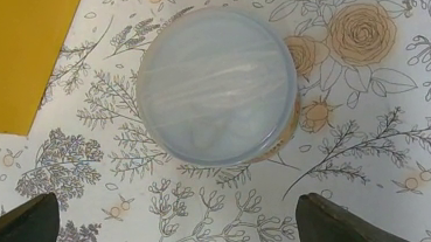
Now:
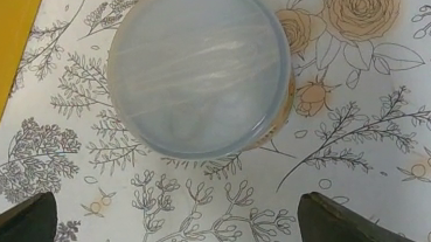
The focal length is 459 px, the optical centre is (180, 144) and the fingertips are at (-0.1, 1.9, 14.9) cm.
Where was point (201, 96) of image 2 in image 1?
[218, 110]
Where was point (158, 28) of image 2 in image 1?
[182, 51]
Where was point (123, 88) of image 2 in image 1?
[150, 102]
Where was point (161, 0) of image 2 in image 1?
[183, 26]
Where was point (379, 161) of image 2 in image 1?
[375, 175]
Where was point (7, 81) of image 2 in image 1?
[37, 94]
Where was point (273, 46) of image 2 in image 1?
[282, 69]
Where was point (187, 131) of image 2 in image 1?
[205, 141]
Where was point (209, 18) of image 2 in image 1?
[227, 43]
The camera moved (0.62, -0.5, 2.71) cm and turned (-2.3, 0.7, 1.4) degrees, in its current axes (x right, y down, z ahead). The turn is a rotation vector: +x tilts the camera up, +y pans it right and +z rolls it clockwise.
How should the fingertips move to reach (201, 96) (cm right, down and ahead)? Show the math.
Same point in image 1: (218, 110)
Lens distortion: small, but the point shifts too little to triangulate reliably
Estimated depth ≈ 18.3 cm
Right of the camera = (x − centre x) × depth / focal length = (201 − 180) × 18.3 / 459 = 0.8 cm
Down from the camera = (y − centre y) × depth / focal length = (96 − 144) × 18.3 / 459 = -1.9 cm
Offset = (right, down, depth) − fingertips = (0.8, -1.9, 18.3) − (-0.1, 1.9, 14.9) = (0.9, -3.8, 3.4) cm
Between the fingers? no
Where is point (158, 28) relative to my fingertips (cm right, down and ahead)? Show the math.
Same point in image 1: (182, 51)
Lens distortion: small
Without the rotation = (182, 51) rotated by (2.3, -0.7, -1.4) degrees = (174, 32)
Parallax in x = 174 − 158 = 16 px
Pixels from centre = 174 − 180 = -6 px
Depth = (focal length × move right − pixels from centre × move ahead) / parallax = (459 × 0.62 − (-6) × 2.71) / 16 = (284.58 − (-16.26)) / 16 = 300.84 / 16 = 18.8 cm
Right of the camera = (x − centre x) × depth / focal length = (158 − 180) × 18.8 / 459 = -0.9 cm
Down from the camera = (y − centre y) × depth / focal length = (28 − 144) × 18.8 / 459 = -4.8 cm
Offset = (right, down, depth) − fingertips = (-0.9, -4.8, 18.8) − (-0.1, 1.9, 14.9) = (-0.8, -6.7, 3.9) cm
Between the fingers? no
